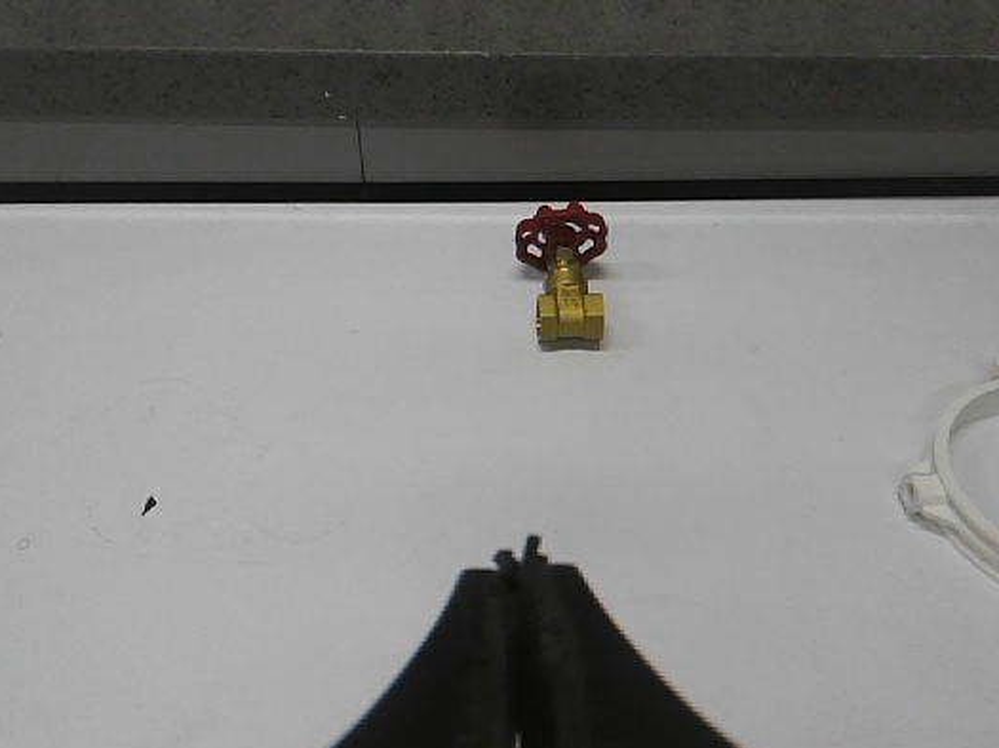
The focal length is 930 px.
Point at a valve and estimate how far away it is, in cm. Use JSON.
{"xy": [556, 238], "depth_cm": 50.7}
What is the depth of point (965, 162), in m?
0.579
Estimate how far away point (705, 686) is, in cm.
36.4
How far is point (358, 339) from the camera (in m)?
0.493
